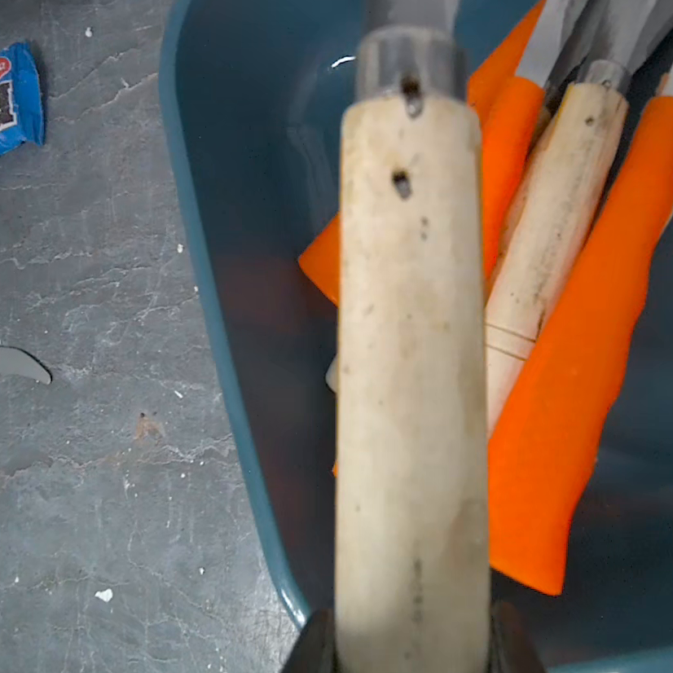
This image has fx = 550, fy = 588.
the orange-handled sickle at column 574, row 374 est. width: 2.5 centimeters.
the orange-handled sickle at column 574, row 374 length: 13.8 centimeters.
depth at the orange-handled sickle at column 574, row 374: 15.6 centimeters.
